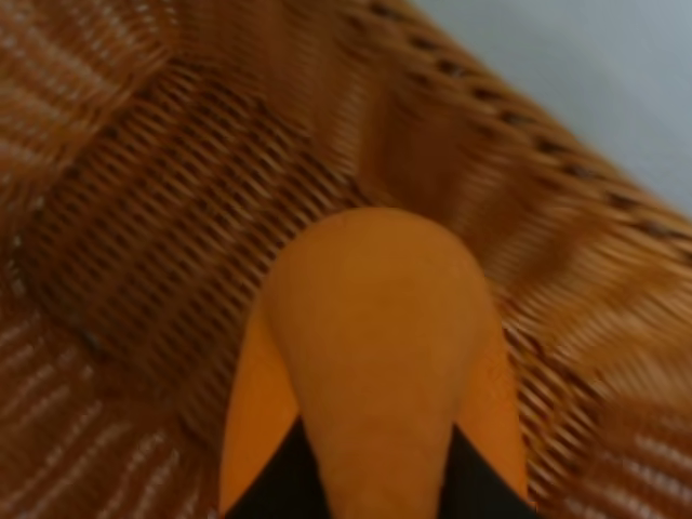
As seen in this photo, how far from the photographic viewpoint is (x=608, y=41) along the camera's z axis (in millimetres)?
257

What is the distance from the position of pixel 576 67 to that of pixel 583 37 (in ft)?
0.040

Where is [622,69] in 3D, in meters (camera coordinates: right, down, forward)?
(0.109, -0.076, 0.257)

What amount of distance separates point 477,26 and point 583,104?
52mm

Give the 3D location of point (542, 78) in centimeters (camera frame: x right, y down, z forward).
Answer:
(7.8, -7.3, 25.8)

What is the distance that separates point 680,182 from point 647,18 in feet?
0.214

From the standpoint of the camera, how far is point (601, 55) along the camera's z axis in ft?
0.844

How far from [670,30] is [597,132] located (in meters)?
0.049

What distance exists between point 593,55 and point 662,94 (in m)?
0.031

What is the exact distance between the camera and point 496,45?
0.259m

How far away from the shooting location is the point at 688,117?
255mm

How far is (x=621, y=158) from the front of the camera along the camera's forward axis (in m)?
0.256

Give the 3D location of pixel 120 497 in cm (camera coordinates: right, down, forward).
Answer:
(-3.6, 3.8, 10.7)

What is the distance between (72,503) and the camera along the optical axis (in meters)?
0.092

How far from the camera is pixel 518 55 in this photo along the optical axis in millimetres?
258

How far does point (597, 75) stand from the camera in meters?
0.257

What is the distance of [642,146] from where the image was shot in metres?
0.255
